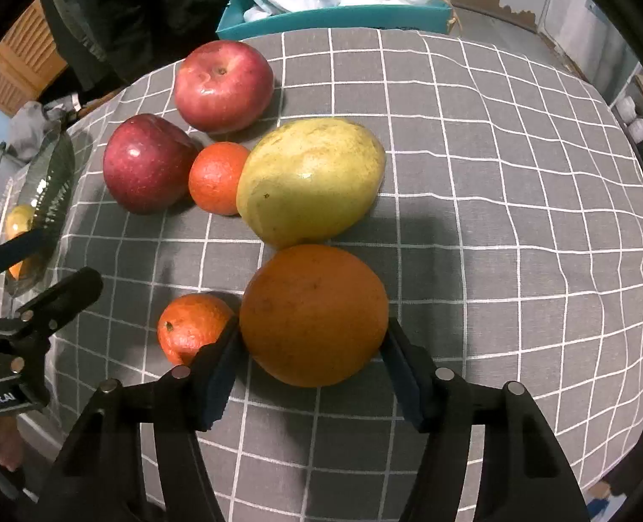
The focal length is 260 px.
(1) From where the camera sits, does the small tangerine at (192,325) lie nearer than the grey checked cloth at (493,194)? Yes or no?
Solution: yes
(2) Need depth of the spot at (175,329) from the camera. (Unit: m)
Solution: Looks like 0.105m.
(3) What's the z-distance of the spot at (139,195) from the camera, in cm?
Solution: Around 12.3cm.
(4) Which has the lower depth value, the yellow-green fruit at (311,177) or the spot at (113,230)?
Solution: That's the yellow-green fruit at (311,177).
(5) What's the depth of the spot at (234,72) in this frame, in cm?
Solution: About 12.3cm.
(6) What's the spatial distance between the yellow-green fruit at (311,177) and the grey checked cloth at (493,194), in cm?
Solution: My estimate is 12.6cm.
